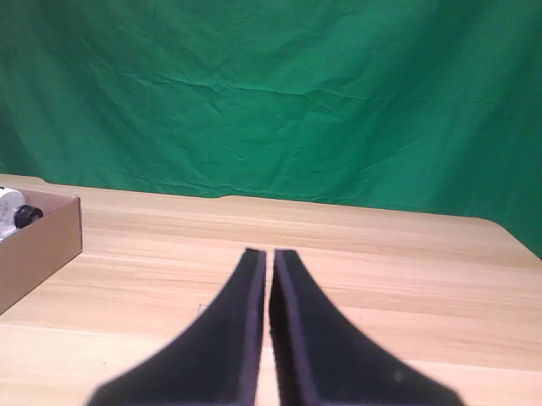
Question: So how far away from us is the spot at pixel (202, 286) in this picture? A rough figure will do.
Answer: Approx. 51 cm.

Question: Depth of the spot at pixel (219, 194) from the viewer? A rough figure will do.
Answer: Approx. 107 cm.

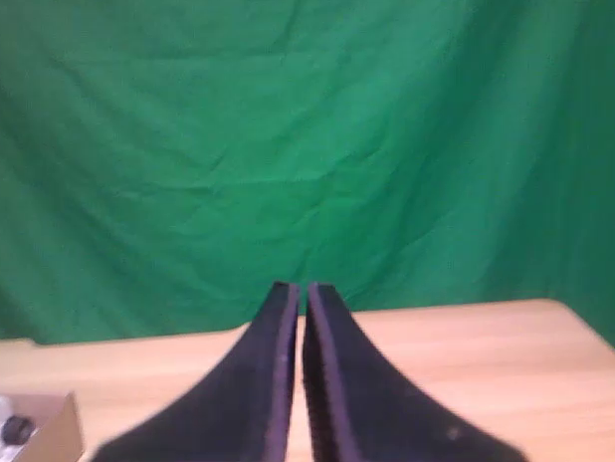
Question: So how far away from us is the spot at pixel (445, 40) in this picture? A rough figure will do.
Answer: Approx. 91 cm.

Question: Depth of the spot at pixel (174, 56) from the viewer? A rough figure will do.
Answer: Approx. 92 cm.

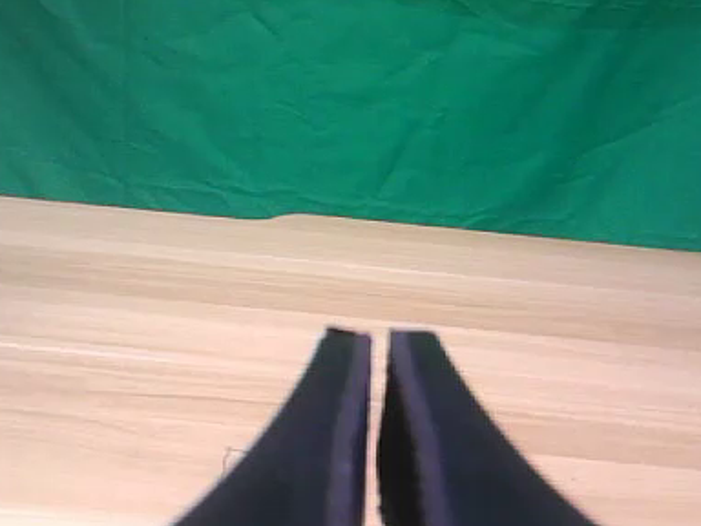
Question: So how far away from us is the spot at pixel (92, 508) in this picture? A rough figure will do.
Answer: Approx. 44 cm.

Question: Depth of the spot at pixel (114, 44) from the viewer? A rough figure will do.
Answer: Approx. 101 cm.

